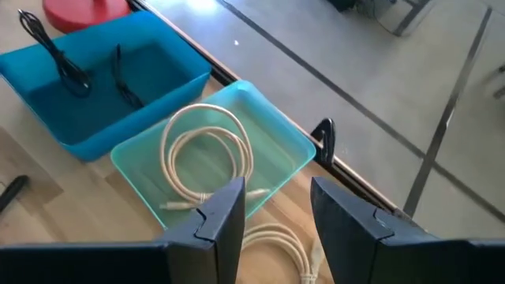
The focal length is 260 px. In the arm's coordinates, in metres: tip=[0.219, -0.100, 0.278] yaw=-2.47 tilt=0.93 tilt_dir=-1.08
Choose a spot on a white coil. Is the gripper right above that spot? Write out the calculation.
White coil: pixel (285, 241)
Going straight down, the gripper lands at: (216, 264)
Gap right in the image ≈ 0.103 m
Gap up in the image ≈ 0.035 m
Image right, in the arm's axes = (cos(yaw), sin(yaw)) = (cos(-2.47), sin(-2.47)) = (-0.783, -0.622)
Image up, in the arm's axes = (-sin(yaw), cos(yaw)) = (0.622, -0.783)
Move = gap right × image right + gap up × image up = 0.103 × (-0.783, -0.622) + 0.035 × (0.622, -0.783) = (-0.059, -0.091) m
New position = tip + move = (0.219, -0.100) + (-0.059, -0.091) = (0.160, -0.191) m
Distance to move = √((-0.059)² + (-0.091)²) = 0.108 m
Lined up (within 0.02 m)? 0.108 ≥ 0.02, so no
